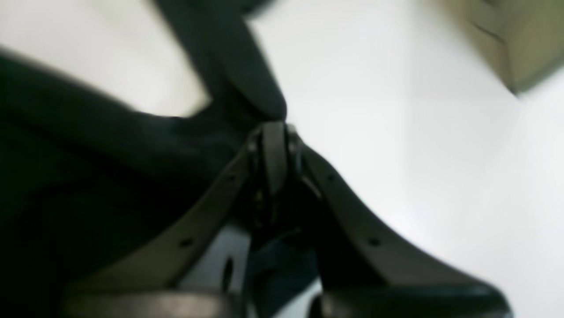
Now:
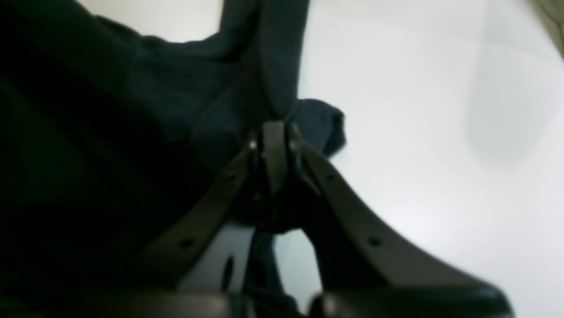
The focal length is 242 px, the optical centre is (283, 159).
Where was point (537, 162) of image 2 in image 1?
[480, 210]
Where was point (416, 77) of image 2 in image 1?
[356, 148]
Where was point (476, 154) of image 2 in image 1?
[422, 217]
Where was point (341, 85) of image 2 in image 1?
hidden
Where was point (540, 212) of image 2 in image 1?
[488, 262]
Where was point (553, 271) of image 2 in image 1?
out of view
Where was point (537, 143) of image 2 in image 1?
[478, 190]
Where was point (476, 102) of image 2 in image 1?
[416, 160]
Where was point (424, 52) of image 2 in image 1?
[362, 118]
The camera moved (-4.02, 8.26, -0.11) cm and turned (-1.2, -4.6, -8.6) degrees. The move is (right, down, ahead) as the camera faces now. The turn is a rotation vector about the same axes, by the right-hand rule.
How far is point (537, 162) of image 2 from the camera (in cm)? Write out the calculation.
Same point in image 1: (480, 210)
Lens distortion: small
Without the rotation = (480, 210) rotated by (1.2, 4.6, 8.6) degrees = (503, 240)
Parallax in y = 240 - 162 = 78 px
Pixels from centre = 240 - 159 = 81 px
Depth = (focal length * move down - pixels from centre * move ahead) / parallax = (242 * 8.26 - 81 * (-0.11)) / 78 = (1998.92 - (-8.91)) / 78 = 2007.83 / 78 = 25.7 cm
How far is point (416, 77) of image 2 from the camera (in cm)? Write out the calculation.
Same point in image 1: (356, 148)
Lens distortion: small
Without the rotation = (356, 148) rotated by (1.2, 4.6, 8.6) degrees = (379, 155)
Parallax in y = 155 - 77 = 78 px
Pixels from centre = 155 - 159 = -4 px
Depth = (focal length * move down - pixels from centre * move ahead) / parallax = (242 * 8.26 - (-4) * (-0.11)) / 78 = (1998.92 - 0.44) / 78 = 1998.48 / 78 = 25.6 cm
